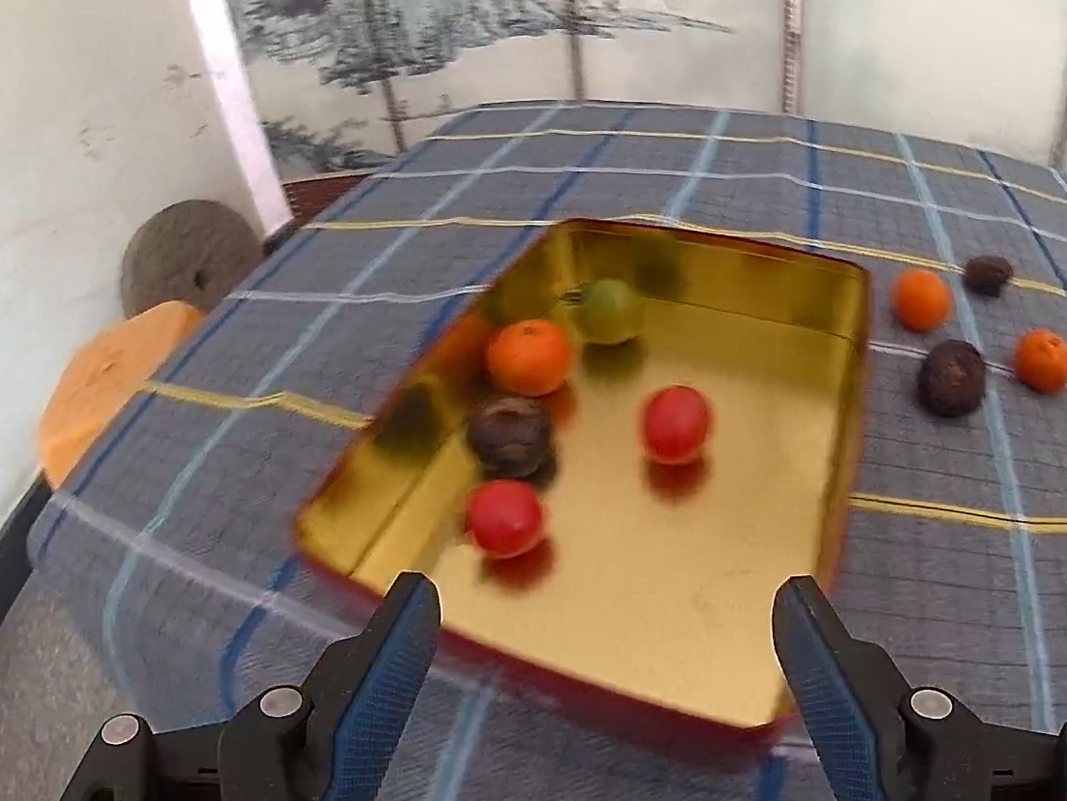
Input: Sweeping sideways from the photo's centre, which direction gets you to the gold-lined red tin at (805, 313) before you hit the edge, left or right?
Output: right
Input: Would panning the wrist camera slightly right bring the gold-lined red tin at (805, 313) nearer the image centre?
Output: yes
